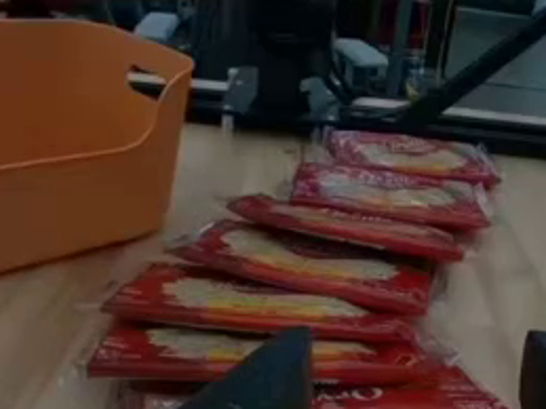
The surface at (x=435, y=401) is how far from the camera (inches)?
11.6in

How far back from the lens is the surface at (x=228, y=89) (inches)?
30.6in

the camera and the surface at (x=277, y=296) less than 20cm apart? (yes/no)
No

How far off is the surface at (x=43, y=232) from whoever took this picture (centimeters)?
42.6cm

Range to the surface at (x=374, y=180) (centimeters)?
61.6cm

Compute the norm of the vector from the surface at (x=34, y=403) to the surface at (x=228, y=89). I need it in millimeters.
500mm

